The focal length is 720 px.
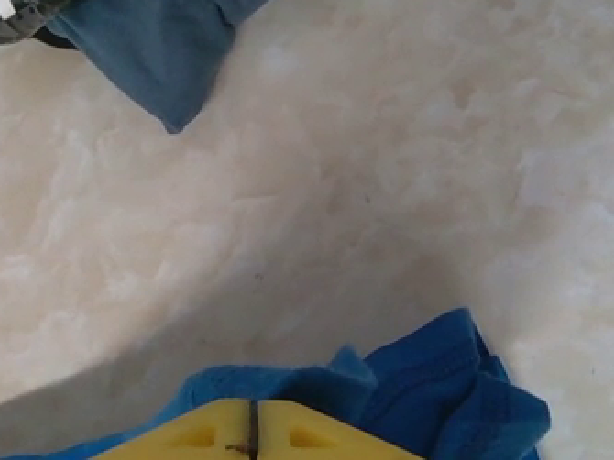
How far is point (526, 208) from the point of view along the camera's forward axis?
1.045 ft

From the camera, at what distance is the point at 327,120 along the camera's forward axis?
0.34m

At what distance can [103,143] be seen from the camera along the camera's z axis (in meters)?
0.36

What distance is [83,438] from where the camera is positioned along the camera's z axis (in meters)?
0.34

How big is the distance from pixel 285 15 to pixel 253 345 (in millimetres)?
162

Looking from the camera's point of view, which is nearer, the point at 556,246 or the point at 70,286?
the point at 556,246

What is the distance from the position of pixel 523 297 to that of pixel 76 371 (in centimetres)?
21.0

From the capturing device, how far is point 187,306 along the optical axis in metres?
0.34

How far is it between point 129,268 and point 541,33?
8.76 inches

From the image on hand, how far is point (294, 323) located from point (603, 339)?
0.422ft

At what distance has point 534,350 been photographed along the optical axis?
31.0 centimetres

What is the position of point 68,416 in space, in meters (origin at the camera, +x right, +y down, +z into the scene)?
(-0.115, 0.089, 0.346)

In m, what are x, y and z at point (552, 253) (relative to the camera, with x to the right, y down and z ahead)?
(0.103, 0.009, 0.314)

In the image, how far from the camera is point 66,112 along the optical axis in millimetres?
372

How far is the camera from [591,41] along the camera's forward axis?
32.3 cm

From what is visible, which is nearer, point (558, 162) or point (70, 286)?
point (558, 162)

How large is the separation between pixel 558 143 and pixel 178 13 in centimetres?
17.7

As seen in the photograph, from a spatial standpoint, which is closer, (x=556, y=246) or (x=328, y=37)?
(x=556, y=246)

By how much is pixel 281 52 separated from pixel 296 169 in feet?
0.20

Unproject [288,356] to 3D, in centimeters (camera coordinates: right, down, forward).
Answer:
(-0.9, 5.6, 33.0)

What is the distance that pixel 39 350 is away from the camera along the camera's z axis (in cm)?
35.4
